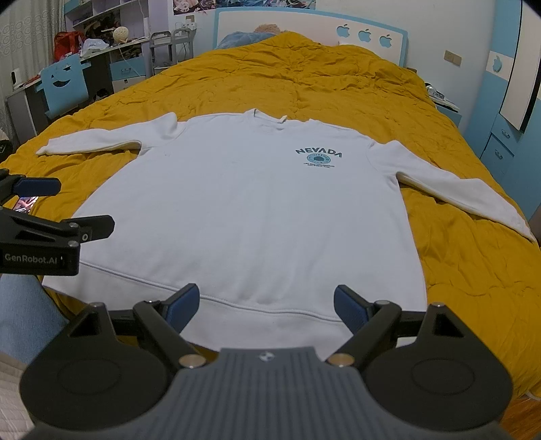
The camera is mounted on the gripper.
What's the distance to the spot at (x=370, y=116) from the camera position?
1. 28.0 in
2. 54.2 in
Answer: 1. 28.0 in
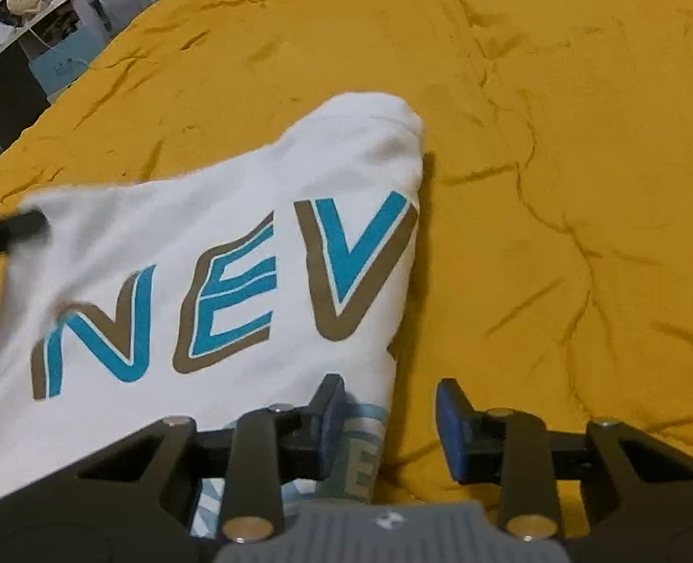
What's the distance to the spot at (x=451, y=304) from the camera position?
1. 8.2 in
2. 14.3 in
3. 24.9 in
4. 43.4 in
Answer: 1. 8.2 in
